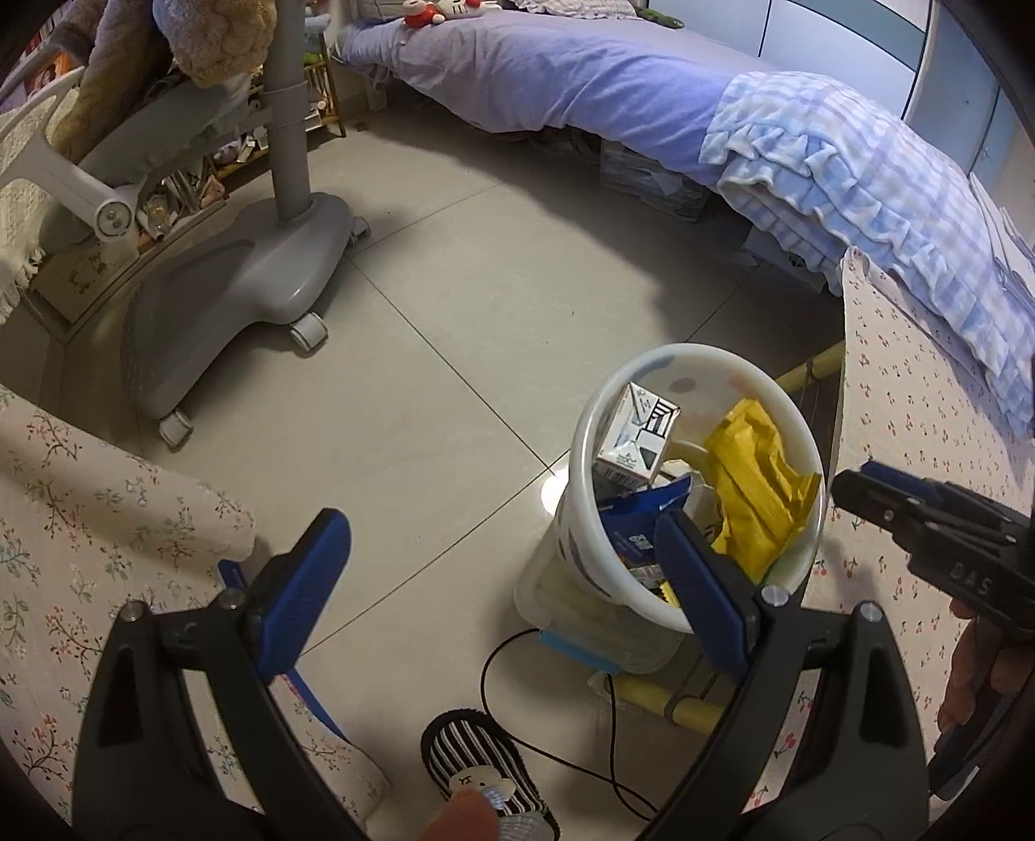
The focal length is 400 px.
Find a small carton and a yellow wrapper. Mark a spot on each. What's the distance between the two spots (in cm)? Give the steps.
Small carton: at (641, 424), depth ≈ 20.3 cm
Yellow wrapper: at (767, 503), depth ≈ 19.0 cm
Difference in the image plane ≈ 9.3 cm
Depth difference = 20.3 - 19.0 = 1.3 cm
Total distance = √(difference in the image plane² + depth difference²) = √(9.3² + 1.3²) = 9.4 cm
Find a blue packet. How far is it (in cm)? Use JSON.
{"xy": [631, 518], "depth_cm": 21.5}
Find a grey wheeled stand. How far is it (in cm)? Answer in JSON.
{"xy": [271, 264], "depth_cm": 58.8}
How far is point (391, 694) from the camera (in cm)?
38.9
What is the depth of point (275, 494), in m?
0.512
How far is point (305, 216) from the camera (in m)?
0.639
